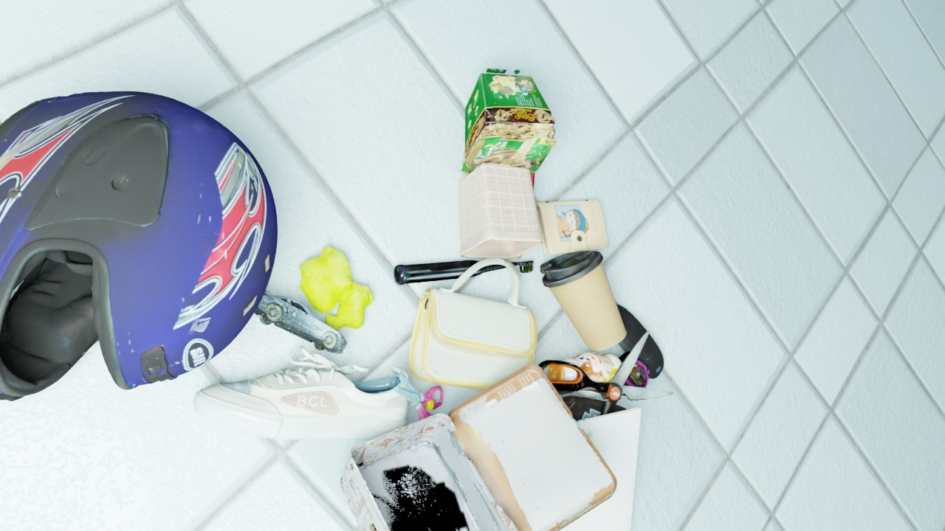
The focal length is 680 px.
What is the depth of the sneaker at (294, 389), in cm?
75.8
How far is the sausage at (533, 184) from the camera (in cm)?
99.0
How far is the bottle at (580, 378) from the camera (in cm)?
95.4
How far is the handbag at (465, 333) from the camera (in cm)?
88.6
